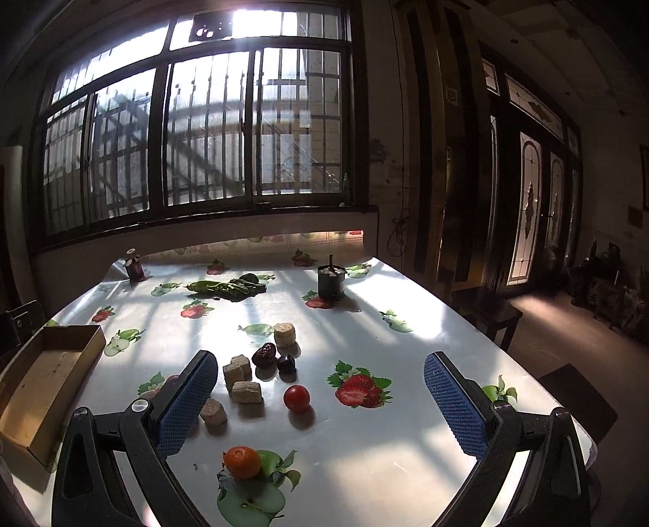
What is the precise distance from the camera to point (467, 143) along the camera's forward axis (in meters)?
1.078

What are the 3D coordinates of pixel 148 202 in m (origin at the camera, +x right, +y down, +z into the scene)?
(-1.121, -0.504, 1.280)

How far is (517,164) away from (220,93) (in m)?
2.547

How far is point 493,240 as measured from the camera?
184.1 cm

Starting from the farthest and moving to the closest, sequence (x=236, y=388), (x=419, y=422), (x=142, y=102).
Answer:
(x=142, y=102) > (x=236, y=388) > (x=419, y=422)

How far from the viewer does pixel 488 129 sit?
3.466 ft

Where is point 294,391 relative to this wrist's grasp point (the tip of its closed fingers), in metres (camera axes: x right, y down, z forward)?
(-0.030, 0.087, 0.124)

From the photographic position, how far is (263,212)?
1340 millimetres

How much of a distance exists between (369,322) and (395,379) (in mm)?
153

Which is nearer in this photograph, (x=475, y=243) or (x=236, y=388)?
(x=236, y=388)

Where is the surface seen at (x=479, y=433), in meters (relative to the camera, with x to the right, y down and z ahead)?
(0.050, 0.049, 0.055)

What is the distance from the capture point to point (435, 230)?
51.40 inches

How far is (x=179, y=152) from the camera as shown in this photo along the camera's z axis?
1230mm

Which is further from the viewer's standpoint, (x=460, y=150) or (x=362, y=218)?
(x=362, y=218)

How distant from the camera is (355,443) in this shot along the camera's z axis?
21.1cm

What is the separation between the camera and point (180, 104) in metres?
1.106

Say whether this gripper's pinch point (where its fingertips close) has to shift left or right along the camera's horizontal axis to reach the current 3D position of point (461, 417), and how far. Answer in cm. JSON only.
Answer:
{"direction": "right", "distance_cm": 4.9}

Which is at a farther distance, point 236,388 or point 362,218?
point 362,218

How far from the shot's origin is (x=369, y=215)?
148.3cm

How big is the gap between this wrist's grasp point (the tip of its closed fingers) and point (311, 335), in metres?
0.279

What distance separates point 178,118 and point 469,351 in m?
1.792

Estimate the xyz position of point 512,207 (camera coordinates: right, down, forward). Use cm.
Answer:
(181.9, -68.6, 177.6)

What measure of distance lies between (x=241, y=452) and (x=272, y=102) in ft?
5.384

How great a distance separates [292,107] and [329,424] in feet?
5.280

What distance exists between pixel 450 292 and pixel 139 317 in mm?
1544

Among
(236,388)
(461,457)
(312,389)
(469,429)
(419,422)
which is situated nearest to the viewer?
(469,429)

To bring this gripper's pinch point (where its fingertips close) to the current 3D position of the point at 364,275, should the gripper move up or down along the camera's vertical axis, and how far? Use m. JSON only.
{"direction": "up", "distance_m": 0.049}
